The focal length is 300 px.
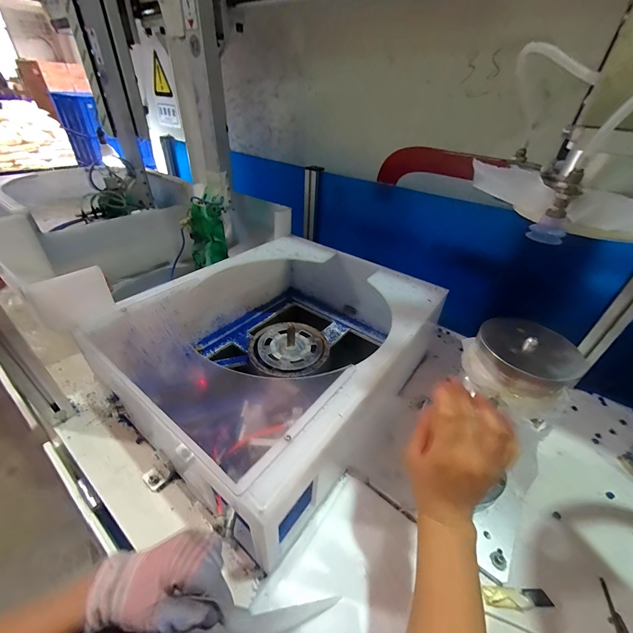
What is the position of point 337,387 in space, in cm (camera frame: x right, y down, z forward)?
(3.0, 9.9, 41.2)

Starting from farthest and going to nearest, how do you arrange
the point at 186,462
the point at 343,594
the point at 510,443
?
the point at 186,462, the point at 343,594, the point at 510,443

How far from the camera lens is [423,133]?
910 mm

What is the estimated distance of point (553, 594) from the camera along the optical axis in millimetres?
394

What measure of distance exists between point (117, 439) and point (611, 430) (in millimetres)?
961

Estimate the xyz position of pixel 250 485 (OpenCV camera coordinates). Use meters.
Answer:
(-0.068, 0.173, 0.304)

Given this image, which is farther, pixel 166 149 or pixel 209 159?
pixel 166 149

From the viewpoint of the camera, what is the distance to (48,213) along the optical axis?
3.491ft

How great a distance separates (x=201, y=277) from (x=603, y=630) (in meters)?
0.822

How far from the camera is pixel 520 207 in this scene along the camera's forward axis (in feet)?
0.920

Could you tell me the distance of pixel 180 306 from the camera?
2.005 feet

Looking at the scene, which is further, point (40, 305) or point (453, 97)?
point (453, 97)

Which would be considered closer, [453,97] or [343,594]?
[343,594]

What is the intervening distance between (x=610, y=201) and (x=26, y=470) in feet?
6.905

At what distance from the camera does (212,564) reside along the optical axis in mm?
317

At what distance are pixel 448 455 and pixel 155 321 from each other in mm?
486

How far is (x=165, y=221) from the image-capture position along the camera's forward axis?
3.558ft

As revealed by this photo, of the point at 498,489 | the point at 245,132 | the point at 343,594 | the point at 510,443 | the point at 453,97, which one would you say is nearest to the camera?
the point at 510,443

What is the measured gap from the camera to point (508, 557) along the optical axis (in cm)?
41.5

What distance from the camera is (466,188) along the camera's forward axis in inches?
30.63

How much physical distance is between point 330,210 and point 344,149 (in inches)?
12.44

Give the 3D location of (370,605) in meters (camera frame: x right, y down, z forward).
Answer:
(0.069, 0.364, 0.374)

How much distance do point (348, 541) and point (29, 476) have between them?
1731 millimetres
